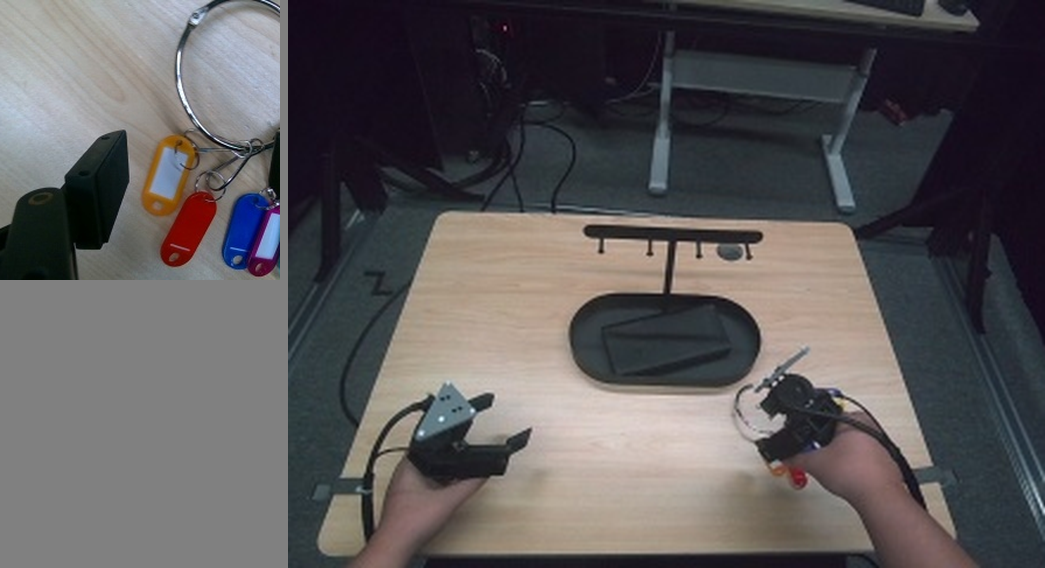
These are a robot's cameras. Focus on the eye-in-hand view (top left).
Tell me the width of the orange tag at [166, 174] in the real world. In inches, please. I'd say 0.9 in.
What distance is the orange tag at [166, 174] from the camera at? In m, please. 0.144 m from the camera.
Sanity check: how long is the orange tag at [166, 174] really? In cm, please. Around 4.8 cm long.
